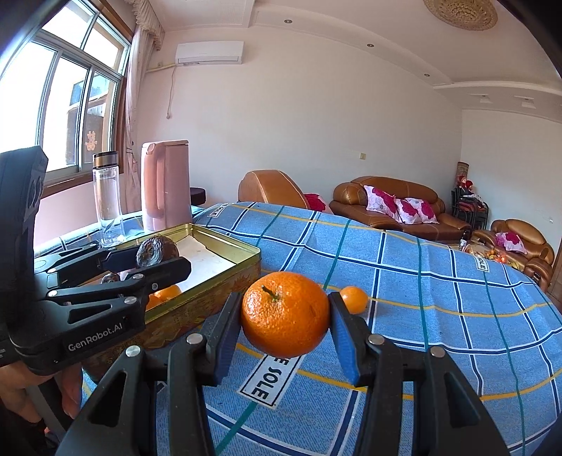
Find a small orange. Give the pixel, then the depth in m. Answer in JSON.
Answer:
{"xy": [355, 298], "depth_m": 0.255}

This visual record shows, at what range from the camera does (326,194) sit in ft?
8.989

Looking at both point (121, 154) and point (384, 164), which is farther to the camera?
point (384, 164)

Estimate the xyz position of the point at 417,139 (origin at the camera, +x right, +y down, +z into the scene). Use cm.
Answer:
(216.0, -163.9, 269.6)

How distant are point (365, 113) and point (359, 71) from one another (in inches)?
26.54

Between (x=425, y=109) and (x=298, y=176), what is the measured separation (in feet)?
8.541

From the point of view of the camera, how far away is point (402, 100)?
2.410 meters

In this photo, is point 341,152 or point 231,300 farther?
point 341,152

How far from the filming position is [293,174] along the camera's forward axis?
255.6 centimetres

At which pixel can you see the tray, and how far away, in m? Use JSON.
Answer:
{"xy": [225, 246], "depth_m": 0.358}

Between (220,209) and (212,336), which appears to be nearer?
(212,336)

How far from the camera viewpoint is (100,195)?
326 mm

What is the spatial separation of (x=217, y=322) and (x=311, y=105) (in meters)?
2.787

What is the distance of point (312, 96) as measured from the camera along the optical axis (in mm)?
2213

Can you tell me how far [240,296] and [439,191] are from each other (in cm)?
425.8

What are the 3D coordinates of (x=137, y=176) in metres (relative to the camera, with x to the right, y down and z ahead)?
(-1.584, -0.707, 1.866)

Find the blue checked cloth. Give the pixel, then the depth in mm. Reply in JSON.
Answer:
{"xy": [422, 298], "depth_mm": 276}

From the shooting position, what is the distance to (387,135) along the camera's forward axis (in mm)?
2590

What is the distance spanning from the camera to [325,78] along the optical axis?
2134 millimetres

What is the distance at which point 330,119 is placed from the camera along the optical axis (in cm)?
237.2
